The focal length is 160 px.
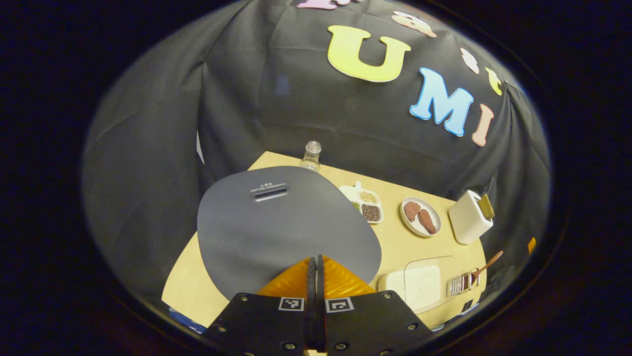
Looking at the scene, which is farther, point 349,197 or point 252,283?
point 349,197

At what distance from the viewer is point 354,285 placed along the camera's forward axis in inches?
3.42

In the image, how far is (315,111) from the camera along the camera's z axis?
0.575m

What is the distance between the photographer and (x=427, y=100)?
0.466 meters

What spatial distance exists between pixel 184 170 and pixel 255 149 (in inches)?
14.81

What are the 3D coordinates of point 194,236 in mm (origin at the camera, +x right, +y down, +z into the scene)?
(-330, 167, 306)

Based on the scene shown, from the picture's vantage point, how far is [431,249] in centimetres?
40.1

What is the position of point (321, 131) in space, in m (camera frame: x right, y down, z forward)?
(0.021, -0.241, 0.633)

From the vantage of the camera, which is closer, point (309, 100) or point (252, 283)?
point (252, 283)

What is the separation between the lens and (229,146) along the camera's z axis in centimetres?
65.0

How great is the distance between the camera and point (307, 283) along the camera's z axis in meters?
0.093

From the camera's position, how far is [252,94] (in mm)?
517

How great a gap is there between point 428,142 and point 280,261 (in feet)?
2.629

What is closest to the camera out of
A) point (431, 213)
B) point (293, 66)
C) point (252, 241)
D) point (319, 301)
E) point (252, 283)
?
point (319, 301)

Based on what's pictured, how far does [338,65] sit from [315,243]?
0.642 metres

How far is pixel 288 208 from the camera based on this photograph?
0.631 ft

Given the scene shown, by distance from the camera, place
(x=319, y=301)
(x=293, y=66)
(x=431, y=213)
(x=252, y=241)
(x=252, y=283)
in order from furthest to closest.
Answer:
(x=431, y=213)
(x=293, y=66)
(x=252, y=241)
(x=252, y=283)
(x=319, y=301)

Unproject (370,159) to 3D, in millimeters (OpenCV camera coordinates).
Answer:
(254, -119, 705)

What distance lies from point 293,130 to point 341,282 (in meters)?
0.648

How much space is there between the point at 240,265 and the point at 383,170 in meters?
0.755

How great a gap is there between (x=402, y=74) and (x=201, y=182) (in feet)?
3.610

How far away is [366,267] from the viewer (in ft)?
0.476

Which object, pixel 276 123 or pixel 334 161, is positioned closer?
pixel 276 123
